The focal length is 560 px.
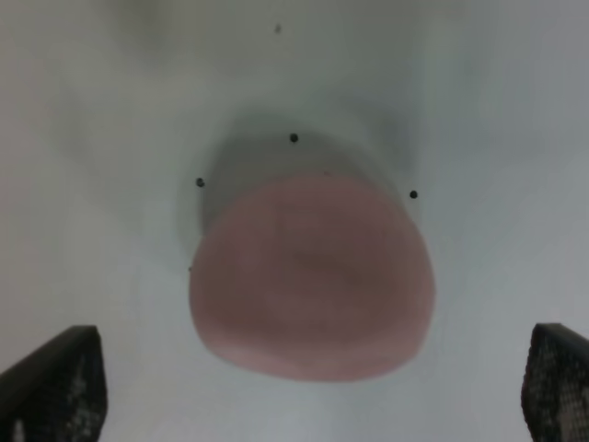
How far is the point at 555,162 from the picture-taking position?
0.178 meters

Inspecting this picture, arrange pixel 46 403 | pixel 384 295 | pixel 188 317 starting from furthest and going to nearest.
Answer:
pixel 188 317 > pixel 384 295 > pixel 46 403

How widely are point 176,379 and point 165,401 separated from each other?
0.010 metres

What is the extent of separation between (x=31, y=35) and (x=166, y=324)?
4.07 inches

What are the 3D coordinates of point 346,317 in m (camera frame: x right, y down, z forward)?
(0.015, 0.028, 0.164)

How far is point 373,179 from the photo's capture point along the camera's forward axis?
182 mm

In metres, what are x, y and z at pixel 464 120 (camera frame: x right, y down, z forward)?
(0.052, -0.032, 0.175)

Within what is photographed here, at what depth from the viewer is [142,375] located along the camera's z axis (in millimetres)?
209

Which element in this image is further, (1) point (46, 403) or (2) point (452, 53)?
(2) point (452, 53)

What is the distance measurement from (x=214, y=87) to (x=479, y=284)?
0.109m

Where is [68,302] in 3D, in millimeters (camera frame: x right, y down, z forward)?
(-81, 29, 200)

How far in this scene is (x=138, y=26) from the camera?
0.555 feet

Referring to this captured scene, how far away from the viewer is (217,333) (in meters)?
0.168

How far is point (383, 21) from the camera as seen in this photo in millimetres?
167

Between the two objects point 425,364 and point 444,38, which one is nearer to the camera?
point 444,38

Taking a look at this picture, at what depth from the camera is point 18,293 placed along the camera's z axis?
0.199m

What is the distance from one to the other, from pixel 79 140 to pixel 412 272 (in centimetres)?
11.3

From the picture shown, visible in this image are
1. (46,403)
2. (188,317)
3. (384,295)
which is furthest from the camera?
(188,317)

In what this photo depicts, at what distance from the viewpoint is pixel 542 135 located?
176mm

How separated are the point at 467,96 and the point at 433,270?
5.9cm

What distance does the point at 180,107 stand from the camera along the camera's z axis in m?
0.176

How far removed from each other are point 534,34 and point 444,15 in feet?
0.089

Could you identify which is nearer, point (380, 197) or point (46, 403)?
point (46, 403)
